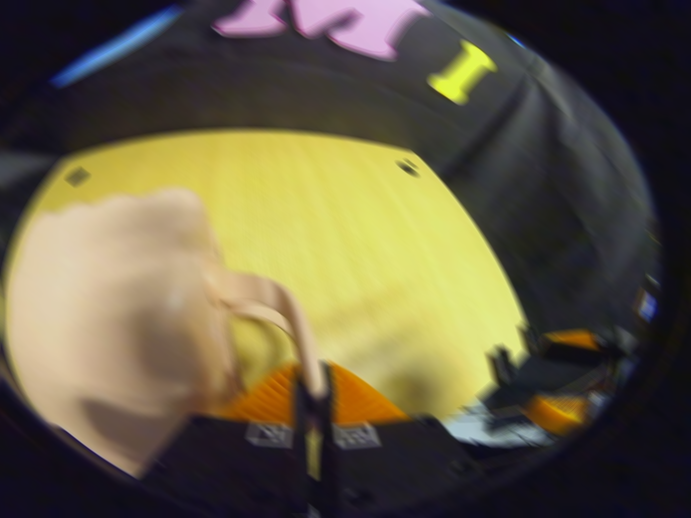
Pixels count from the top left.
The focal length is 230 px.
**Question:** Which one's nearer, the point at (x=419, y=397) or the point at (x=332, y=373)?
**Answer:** The point at (x=332, y=373)

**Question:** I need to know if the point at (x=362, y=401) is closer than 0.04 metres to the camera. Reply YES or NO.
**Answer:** NO

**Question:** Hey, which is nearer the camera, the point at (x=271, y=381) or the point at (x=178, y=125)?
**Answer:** The point at (x=271, y=381)

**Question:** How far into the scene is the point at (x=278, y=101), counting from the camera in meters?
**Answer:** 0.33 metres

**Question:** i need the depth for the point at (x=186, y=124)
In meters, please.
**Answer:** 0.29 metres

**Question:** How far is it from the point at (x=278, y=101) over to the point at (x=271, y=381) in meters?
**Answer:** 0.48 metres

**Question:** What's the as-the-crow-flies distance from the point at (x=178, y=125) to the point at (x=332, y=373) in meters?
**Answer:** 0.50 metres

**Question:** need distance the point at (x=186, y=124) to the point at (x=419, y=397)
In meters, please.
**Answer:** 0.62 metres

